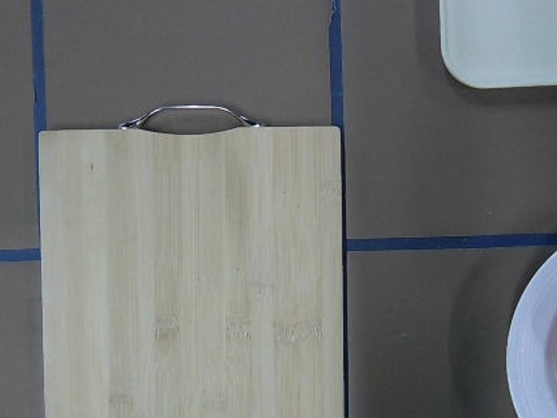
Operator: Estimate how far the surface at (289, 166) lies from the surface at (450, 160) in the physical scene. Answer in a sentence.
Robot: The 3D distance between the surface at (450, 160) and the surface at (289, 166) comes to 5 inches.
Operator: Are the camera and the surface at (35, 72) less than 27 inches apart?
Robot: Yes.
Operator: The surface at (283, 164) is how far from the camera? Answer in a sentence.
Robot: Judging by eye, the surface at (283, 164) is 19 inches from the camera.
Operator: At what distance from the camera does the surface at (4, 160) appear? Tell me briefly.
Robot: The surface at (4, 160) is at a depth of 21 inches.
Operator: Judging from the image, how far is the surface at (4, 160) from the surface at (283, 164)? Answer in a sentence.
Robot: The real-world distance between the surface at (4, 160) and the surface at (283, 164) is approximately 9 inches.
Operator: i need the depth for the surface at (207, 245)
Answer in a sentence.
Robot: The range from the camera to the surface at (207, 245) is 20 inches.
